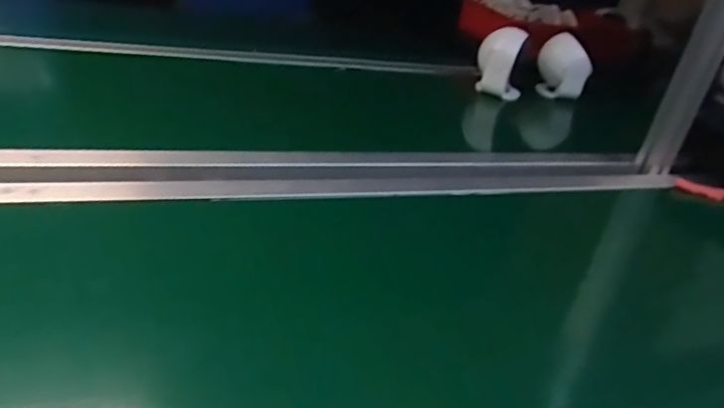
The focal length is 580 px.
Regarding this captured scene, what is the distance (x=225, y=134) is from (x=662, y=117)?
59.75 inches

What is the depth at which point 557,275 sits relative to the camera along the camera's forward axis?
1464mm

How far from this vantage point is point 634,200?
105.1 cm

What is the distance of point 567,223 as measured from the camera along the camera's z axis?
4.205ft

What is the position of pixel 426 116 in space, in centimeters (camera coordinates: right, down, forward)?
(16.9, -22.9, 153.3)

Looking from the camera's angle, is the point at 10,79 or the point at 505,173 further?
the point at 10,79

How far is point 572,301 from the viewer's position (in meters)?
1.484

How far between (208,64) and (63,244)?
4.370ft

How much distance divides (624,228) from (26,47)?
2136mm

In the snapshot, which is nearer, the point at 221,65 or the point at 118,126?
the point at 221,65

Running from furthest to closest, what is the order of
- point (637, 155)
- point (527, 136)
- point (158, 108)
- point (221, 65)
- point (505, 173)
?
point (158, 108), point (221, 65), point (527, 136), point (637, 155), point (505, 173)

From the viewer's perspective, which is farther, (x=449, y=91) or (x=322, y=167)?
(x=449, y=91)

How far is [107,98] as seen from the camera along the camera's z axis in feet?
7.442

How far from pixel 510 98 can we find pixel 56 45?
5.839ft

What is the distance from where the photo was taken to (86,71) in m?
2.221

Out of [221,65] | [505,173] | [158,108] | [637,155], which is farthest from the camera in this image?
[158,108]

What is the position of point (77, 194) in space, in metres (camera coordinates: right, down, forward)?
(-0.330, -0.011, 0.673)

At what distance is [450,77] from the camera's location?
4.659 ft

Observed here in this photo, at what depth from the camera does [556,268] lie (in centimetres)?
144.9

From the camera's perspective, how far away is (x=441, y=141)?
1509mm

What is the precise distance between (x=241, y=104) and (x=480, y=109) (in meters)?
1.104

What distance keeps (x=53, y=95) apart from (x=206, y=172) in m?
1.891

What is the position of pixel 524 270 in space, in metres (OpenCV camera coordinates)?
(0.426, 0.173, 1.524)
